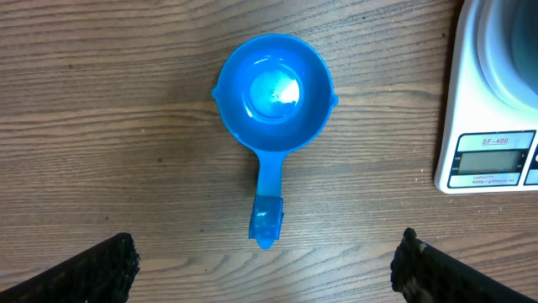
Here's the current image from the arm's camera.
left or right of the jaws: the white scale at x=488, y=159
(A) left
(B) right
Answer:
(B) right
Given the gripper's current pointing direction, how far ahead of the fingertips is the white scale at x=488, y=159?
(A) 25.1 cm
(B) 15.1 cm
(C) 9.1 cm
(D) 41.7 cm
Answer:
(B) 15.1 cm
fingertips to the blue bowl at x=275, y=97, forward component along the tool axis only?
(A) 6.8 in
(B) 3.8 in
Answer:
(A) 6.8 in
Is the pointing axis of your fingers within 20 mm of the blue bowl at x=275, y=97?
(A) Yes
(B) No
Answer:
(A) Yes
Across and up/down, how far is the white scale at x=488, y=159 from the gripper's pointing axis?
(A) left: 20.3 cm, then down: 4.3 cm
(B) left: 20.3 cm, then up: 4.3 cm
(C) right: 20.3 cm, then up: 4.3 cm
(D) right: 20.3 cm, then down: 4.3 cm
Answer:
(D) right: 20.3 cm, then down: 4.3 cm
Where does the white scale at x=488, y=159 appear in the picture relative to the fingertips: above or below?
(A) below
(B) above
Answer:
(B) above
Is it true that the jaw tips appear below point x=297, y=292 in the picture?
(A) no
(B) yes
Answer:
(A) no
